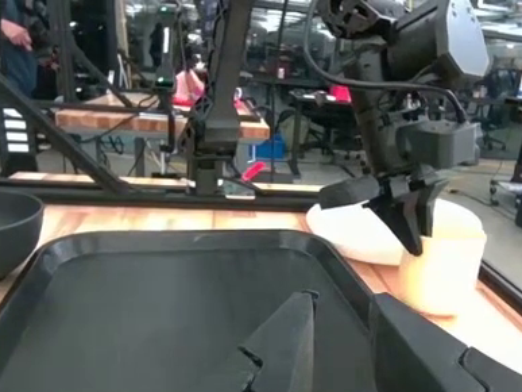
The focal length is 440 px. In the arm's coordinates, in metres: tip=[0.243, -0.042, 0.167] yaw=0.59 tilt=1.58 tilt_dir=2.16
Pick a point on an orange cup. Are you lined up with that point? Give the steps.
Orange cup: pixel (444, 264)
Going straight down, the gripper lands: below the picture
Gap right in the picture ~ 0.137 m
Gap up in the picture ~ 0.322 m
Picture right, in the arm's axes = (cos(yaw), sin(yaw)) = (cos(0.59), sin(0.59)) = (0.831, 0.556)
Picture up, in the arm's axes = (-sin(yaw), cos(yaw)) = (-0.556, 0.831)
Move = gap right * picture right + gap up * picture up = 0.137 * (0.831, 0.556) + 0.322 * (-0.556, 0.831) = (-0.065, 0.344) m
Target = tip + move = (0.243, -0.042) + (-0.065, 0.344) = (0.178, 0.302) m
Length of the move = sqrt((-0.065)**2 + 0.344**2) = 0.350 m
Lined up (within 0.02 m)? 0.350 >= 0.02, so no
